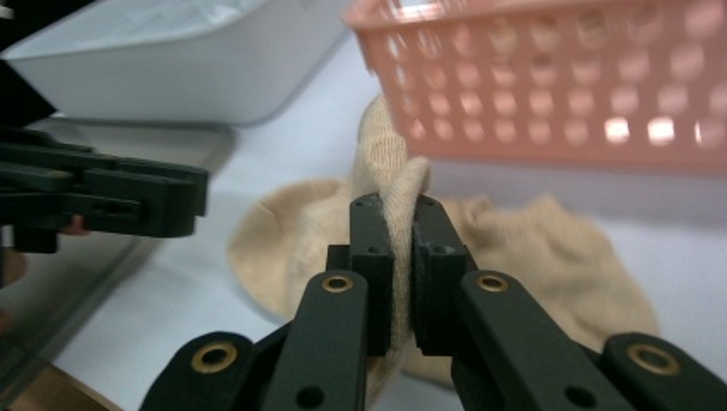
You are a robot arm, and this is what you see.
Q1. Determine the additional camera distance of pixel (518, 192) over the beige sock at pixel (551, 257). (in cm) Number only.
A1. 4.2

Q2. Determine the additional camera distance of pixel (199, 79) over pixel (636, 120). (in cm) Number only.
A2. 12.0

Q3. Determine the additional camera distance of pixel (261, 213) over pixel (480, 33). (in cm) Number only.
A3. 3.6

